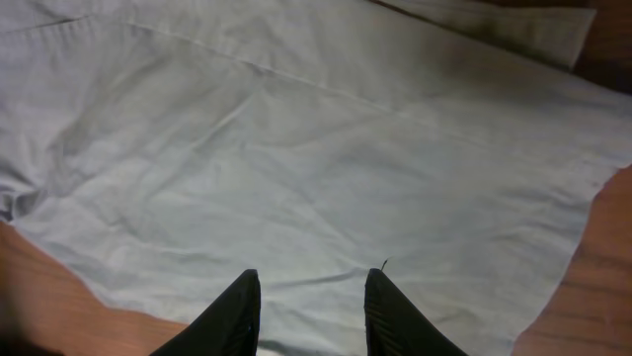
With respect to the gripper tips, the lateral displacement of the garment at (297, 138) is 1 centimetre to the left.
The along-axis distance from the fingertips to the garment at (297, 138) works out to 14 centimetres.
